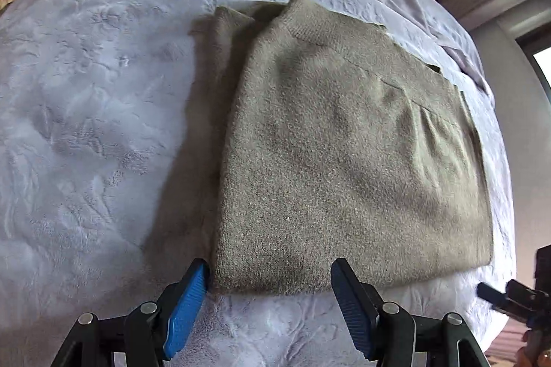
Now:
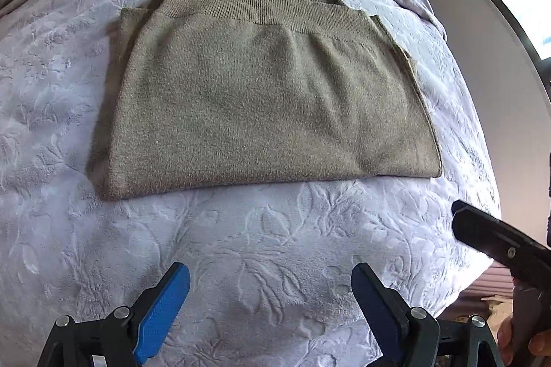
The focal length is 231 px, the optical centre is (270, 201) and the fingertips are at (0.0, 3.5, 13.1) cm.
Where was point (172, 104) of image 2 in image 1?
[305, 167]
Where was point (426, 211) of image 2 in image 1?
[475, 302]
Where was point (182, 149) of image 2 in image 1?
[318, 235]
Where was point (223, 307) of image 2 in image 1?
out of view
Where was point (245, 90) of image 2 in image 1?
[381, 168]
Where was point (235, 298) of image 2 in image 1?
out of view
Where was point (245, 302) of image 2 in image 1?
out of view
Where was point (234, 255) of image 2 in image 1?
out of view
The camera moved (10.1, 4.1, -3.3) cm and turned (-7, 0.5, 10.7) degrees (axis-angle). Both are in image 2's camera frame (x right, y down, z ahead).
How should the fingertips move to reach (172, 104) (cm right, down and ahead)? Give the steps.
Same point in image 1: (305, 167)
Lens distortion: too large to triangulate
Depth by eye ≈ 17.6 cm
Right of the camera ≈ -8.5 cm
Down from the camera ≈ -8.4 cm
From the fingertips = (right, down, depth) − fingertips = (-8.5, -8.4, 17.6) − (0.0, 3.5, 13.1) = (-8.5, -11.9, 4.5) cm
If I closed now, would that point be between the fingertips? no
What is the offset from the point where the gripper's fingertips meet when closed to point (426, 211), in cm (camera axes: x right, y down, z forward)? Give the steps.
Same point in image 1: (475, 302)
Lens distortion: too large to triangulate
Depth by eye ≈ 25.2 cm
Right of the camera ≈ 20.4 cm
Down from the camera ≈ 1.3 cm
From the fingertips = (right, down, depth) − fingertips = (20.4, 1.3, 25.2) − (0.0, 3.5, 13.1) = (20.4, -2.2, 12.1) cm
If I closed now, would that point be between the fingertips? no
